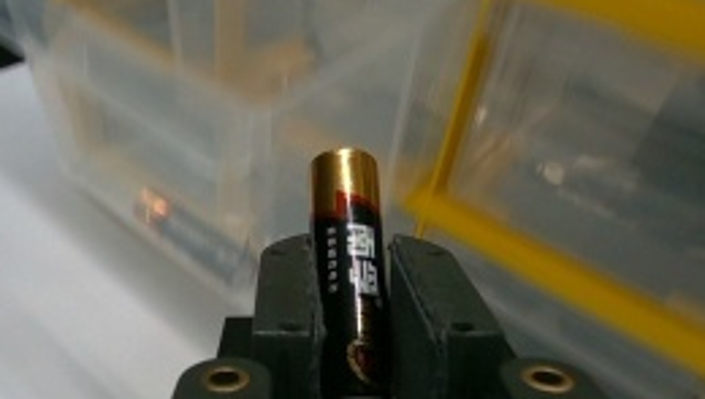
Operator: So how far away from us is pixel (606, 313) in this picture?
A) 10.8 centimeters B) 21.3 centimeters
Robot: B
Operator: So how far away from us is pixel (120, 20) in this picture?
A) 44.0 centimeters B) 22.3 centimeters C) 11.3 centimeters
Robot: B
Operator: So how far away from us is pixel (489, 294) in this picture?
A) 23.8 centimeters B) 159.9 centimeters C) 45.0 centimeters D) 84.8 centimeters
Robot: A
